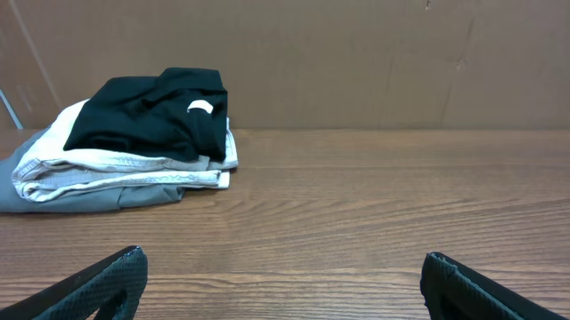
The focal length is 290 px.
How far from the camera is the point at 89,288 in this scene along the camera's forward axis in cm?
6.9

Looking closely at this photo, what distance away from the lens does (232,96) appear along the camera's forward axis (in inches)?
23.13

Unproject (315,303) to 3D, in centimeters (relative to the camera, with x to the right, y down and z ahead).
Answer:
(2.8, 13.5, 27.1)

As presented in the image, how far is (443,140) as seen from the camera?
594 millimetres

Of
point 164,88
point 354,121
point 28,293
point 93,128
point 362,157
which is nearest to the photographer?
point 28,293

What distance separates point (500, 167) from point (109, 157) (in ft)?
2.010

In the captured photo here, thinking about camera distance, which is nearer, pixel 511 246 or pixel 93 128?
pixel 511 246

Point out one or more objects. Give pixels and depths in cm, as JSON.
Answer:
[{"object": "brown cardboard wall", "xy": [356, 62], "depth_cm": 56.4}]

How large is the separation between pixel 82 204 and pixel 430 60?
63.6 cm

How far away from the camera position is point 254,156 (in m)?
0.520

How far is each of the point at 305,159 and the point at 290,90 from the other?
0.160 m

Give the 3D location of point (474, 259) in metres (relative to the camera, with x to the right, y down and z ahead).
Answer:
(0.210, 0.110, 0.320)

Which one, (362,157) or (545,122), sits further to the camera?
(545,122)

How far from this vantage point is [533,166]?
0.502 meters

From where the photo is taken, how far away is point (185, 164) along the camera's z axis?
1.296ft

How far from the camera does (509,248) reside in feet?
1.095

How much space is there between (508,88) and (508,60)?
0.210 ft

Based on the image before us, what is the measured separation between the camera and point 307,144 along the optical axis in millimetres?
566
